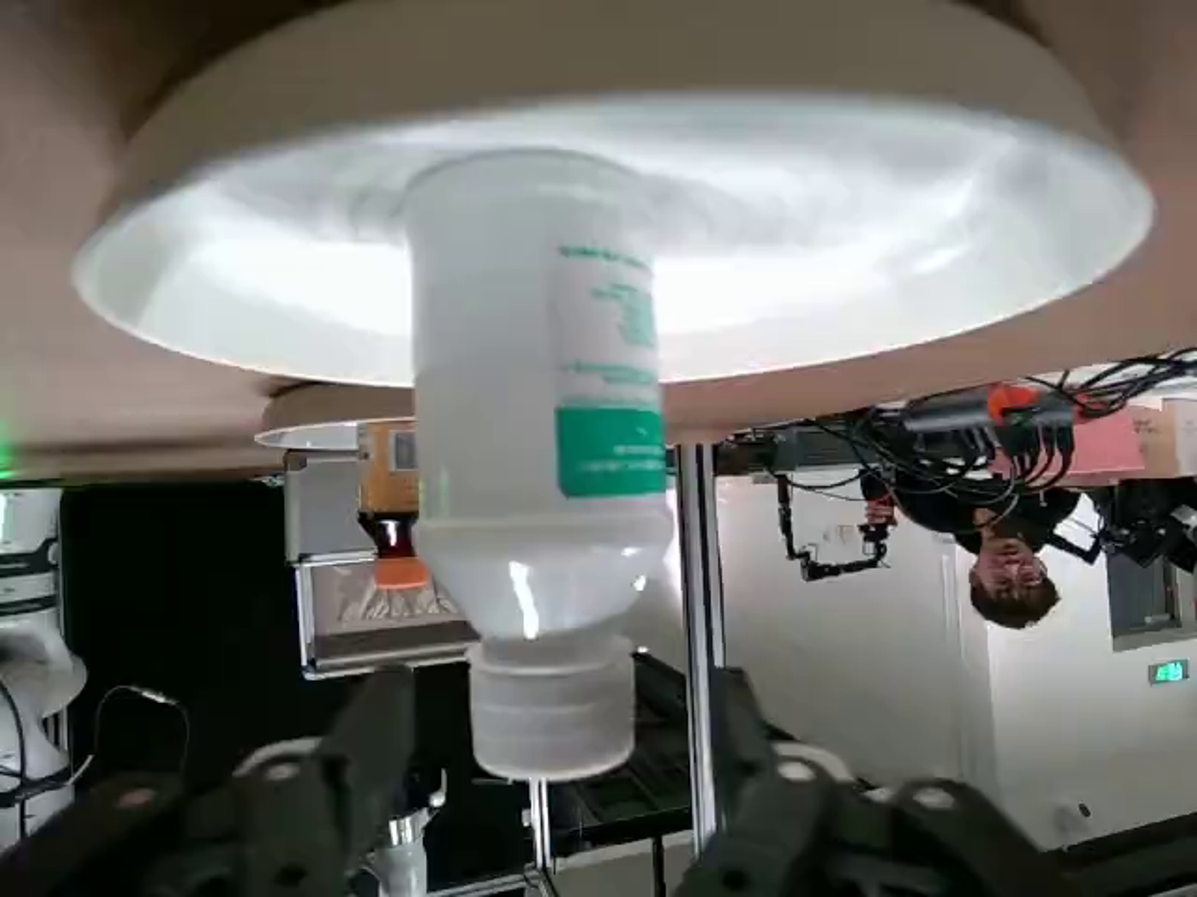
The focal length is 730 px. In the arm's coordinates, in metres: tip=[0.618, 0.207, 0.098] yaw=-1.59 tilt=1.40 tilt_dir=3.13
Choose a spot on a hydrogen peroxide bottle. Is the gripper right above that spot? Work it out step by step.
Hydrogen peroxide bottle: pixel (545, 469)
Spot straight below the gripper: (529, 253)
Error right in the picture ~ 0.005 m
Error up in the picture ~ 0.047 m, ignoring height (the point only appears below the landing spot because of the viewpoint)
Picture right, in the arm's axes = (cos(yaw), sin(yaw)) = (cos(-1.59), sin(-1.59)) = (-0.019, -1.000)
Picture up, in the arm's axes = (-sin(yaw), cos(yaw)) = (1.000, -0.019)
Move = error right * picture right + error up * picture up = 0.005 * (-0.019, -1.000) + 0.047 * (1.000, -0.019) = (0.047, -0.006) m
New position = tip + move = (0.618, 0.207) + (0.047, -0.006) = (0.665, 0.201) m
Length of the move = sqrt(0.047**2 + (-0.006)**2) = 0.047 m
Lined up (within 0.02 m)? 0.047 >= 0.02, so no
